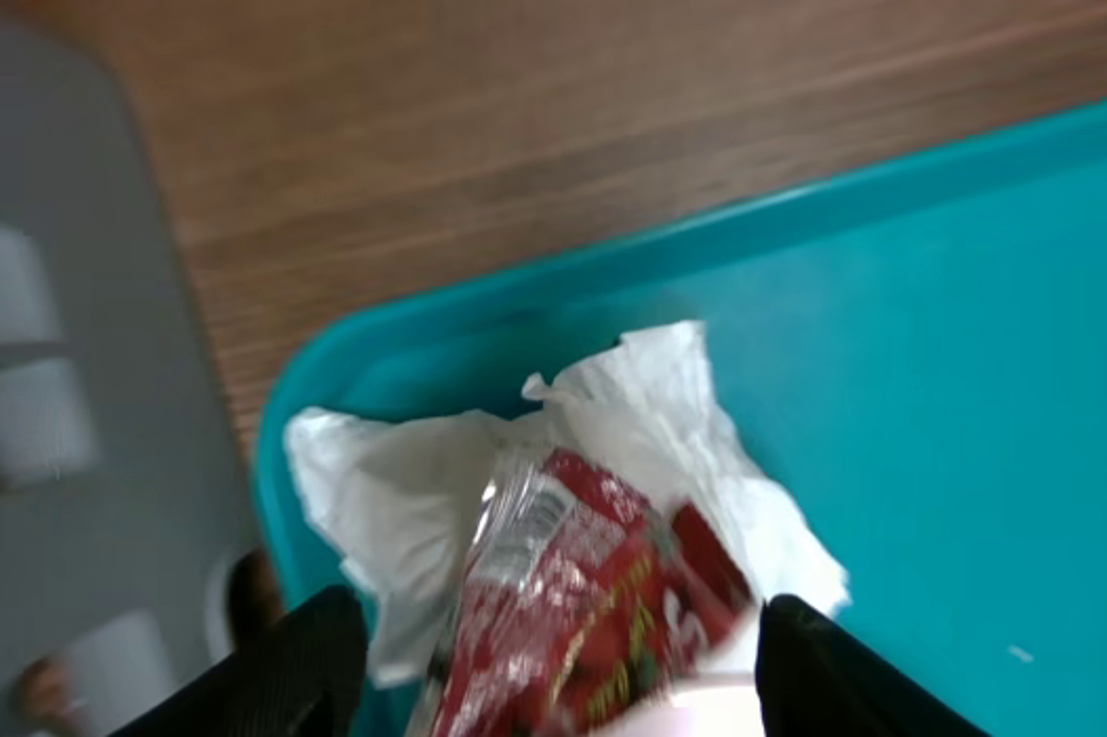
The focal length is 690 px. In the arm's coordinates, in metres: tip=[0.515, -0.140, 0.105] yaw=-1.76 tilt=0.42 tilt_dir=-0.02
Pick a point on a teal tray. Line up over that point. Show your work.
Teal tray: pixel (983, 422)
Going straight down, the gripper lands at: (578, 517)
Error right in the picture ~ 0.112 m
Error up in the picture ~ 0.019 m
Picture right, in the arm's axes = (cos(yaw), sin(yaw)) = (cos(-1.76), sin(-1.76)) = (-0.188, -0.982)
Picture up, in the arm's axes = (-sin(yaw), cos(yaw)) = (0.982, -0.188)
Move = error right * picture right + error up * picture up = 0.112 * (-0.188, -0.982) + 0.019 * (0.982, -0.188) = (-0.002, -0.114) m
Target = tip + move = (0.515, -0.140) + (-0.002, -0.114) = (0.513, -0.254) m
Length of the move = sqrt((-0.002)**2 + (-0.114)**2) = 0.114 m
Lined up to begin with (within 0.02 m)? 0.114 >= 0.02, so no
